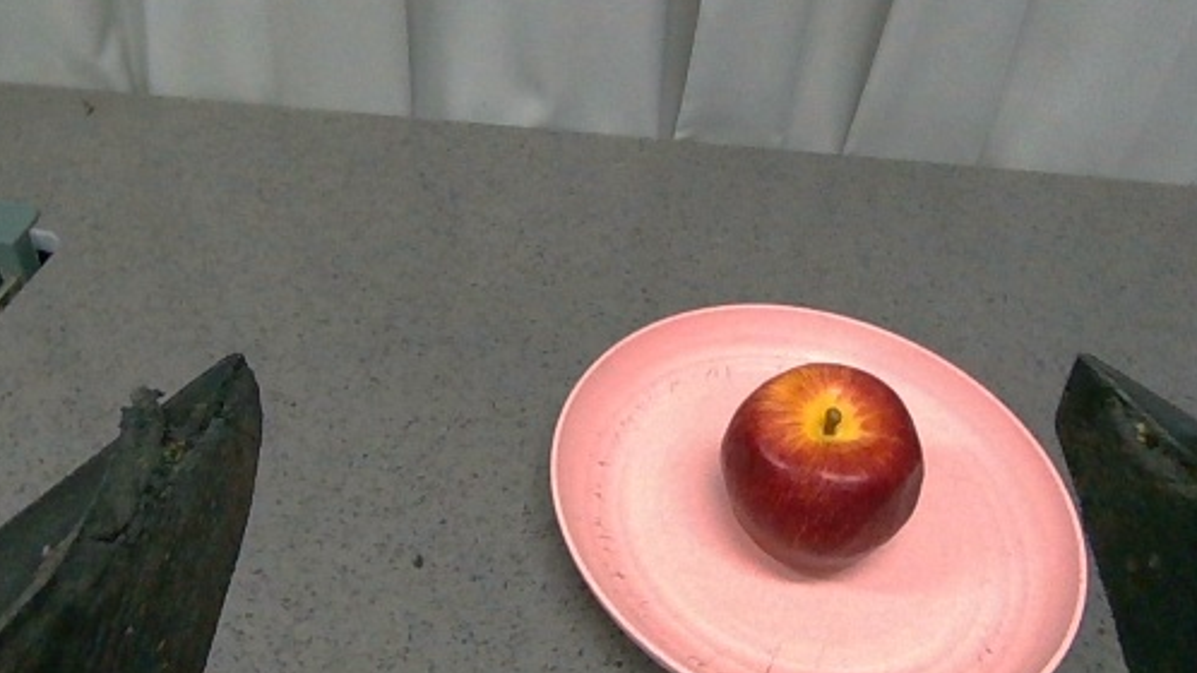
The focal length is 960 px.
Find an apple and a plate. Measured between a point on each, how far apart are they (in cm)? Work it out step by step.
Apple: at (820, 448), depth ≈ 37.6 cm
Plate: at (916, 642), depth ≈ 38.1 cm
Difference in the image plane ≈ 8.9 cm
Depth difference = 38.1 - 37.6 = 0.5 cm
Total distance = sqrt(difference in the image plane^2 + depth difference^2) = sqrt(8.9^2 + 0.5^2) = 8.9 cm
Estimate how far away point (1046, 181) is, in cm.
71.3
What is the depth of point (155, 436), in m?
0.08
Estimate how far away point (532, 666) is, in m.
0.37
